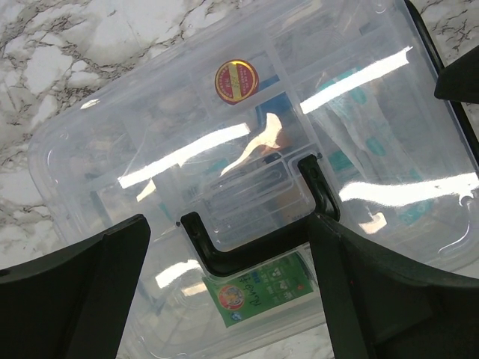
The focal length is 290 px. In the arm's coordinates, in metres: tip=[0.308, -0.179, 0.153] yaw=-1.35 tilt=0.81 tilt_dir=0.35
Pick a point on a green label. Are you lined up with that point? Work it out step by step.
Green label: at (258, 290)
Spot straight below the gripper: (230, 217)
Error right in the picture ≈ 0.014 m
Error up in the picture ≈ -0.043 m
Picture right, in the arm's axes = (cos(yaw), sin(yaw)) = (cos(-1.35), sin(-1.35)) = (0.219, -0.976)
Picture up, in the arm's axes = (-sin(yaw), cos(yaw)) = (0.976, 0.219)
Move = error right · picture right + error up · picture up = 0.014 · (0.219, -0.976) + (-0.043) · (0.976, 0.219) = (-0.039, -0.023) m
Goal = tip + move = (0.308, -0.179) + (-0.039, -0.023) = (0.269, -0.202) m
Length of the move = √((-0.039)² + (-0.023)²) = 0.045 m
Lined up (within 0.02 m)? 0.045 ≥ 0.02, so no
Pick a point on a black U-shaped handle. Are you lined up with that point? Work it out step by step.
Black U-shaped handle: at (247, 258)
Spot straight below the gripper: (230, 217)
Error right in the picture ≈ 0.008 m
Error up in the picture ≈ -0.022 m
Picture right, in the arm's axes = (cos(yaw), sin(yaw)) = (cos(-1.35), sin(-1.35)) = (0.219, -0.976)
Picture up, in the arm's axes = (-sin(yaw), cos(yaw)) = (0.976, 0.219)
Move = error right · picture right + error up · picture up = 0.008 · (0.219, -0.976) + (-0.022) · (0.976, 0.219) = (-0.020, -0.013) m
Goal = tip + move = (0.308, -0.179) + (-0.020, -0.013) = (0.288, -0.192) m
Length of the move = √((-0.020)² + (-0.013)²) = 0.024 m
Lined up (within 0.02 m)? 0.024 ≥ 0.02, so no
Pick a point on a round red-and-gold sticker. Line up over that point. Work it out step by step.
Round red-and-gold sticker: at (237, 79)
Spot straight below the gripper: (230, 217)
Error right in the picture ≈ 0.003 m
Error up in the picture ≈ 0.073 m
Picture right, in the arm's axes = (cos(yaw), sin(yaw)) = (cos(-1.35), sin(-1.35)) = (0.219, -0.976)
Picture up, in the arm's axes = (-sin(yaw), cos(yaw)) = (0.976, 0.219)
Move = error right · picture right + error up · picture up = 0.003 · (0.219, -0.976) + 0.073 · (0.976, 0.219) = (0.072, 0.013) m
Goal = tip + move = (0.308, -0.179) + (0.072, 0.013) = (0.380, -0.166) m
Length of the move = √(0.072² + 0.013²) = 0.073 m
Lined up already (within 0.02 m)? 0.073 ≥ 0.02, so no
